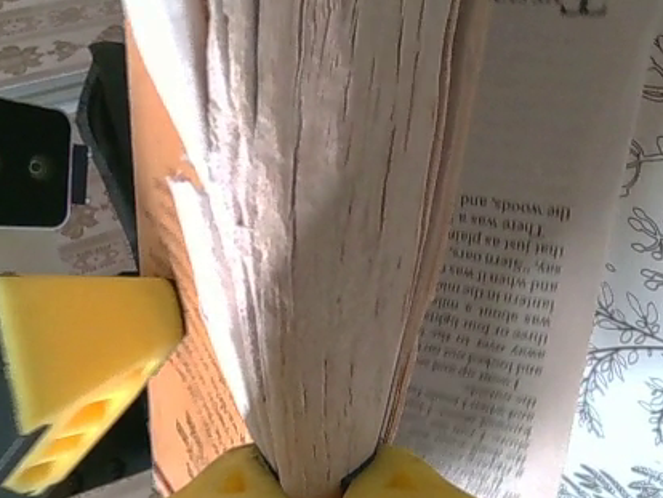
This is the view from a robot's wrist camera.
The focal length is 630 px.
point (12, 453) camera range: 0.125m.
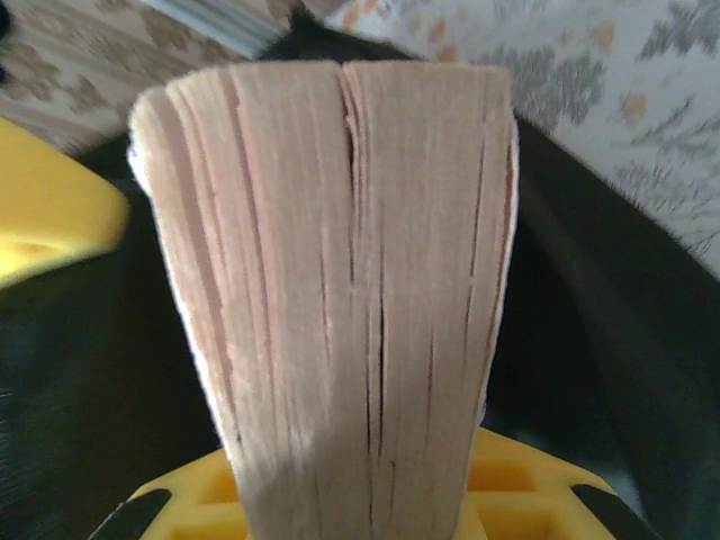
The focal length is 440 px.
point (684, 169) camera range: 0.229m.
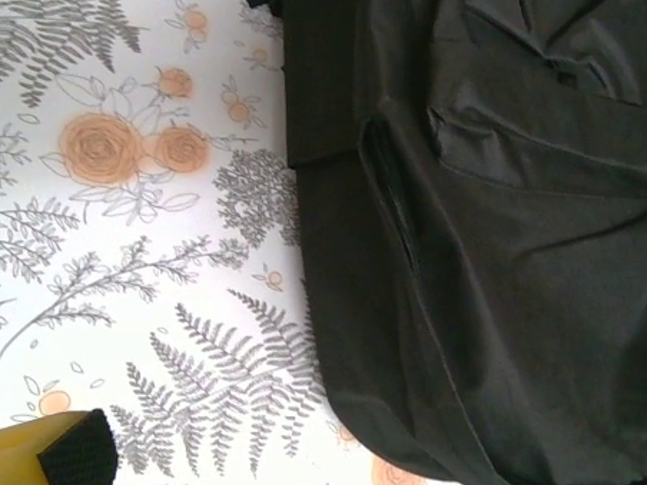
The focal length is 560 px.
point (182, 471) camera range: 0.293m.
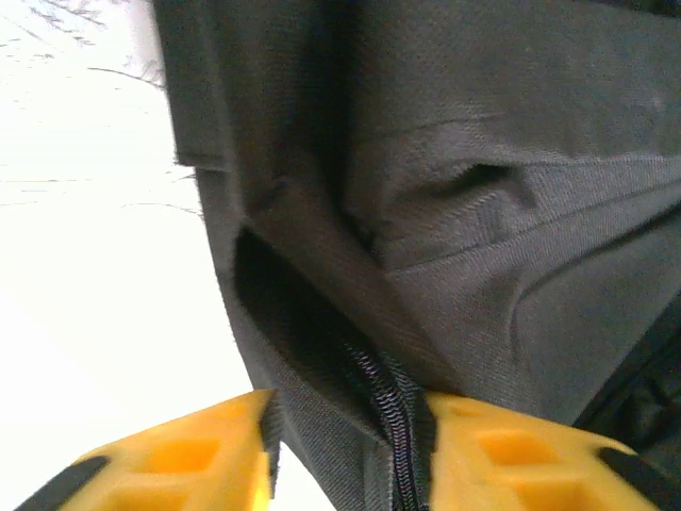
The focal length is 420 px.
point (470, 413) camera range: 0.077m.
